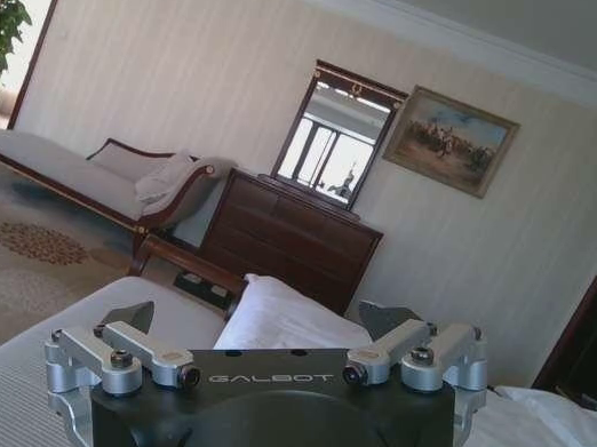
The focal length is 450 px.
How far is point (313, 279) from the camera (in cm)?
323.3
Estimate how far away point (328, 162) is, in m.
3.590
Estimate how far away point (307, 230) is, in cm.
321.9
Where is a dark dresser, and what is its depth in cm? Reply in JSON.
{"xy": [270, 229], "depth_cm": 326.3}
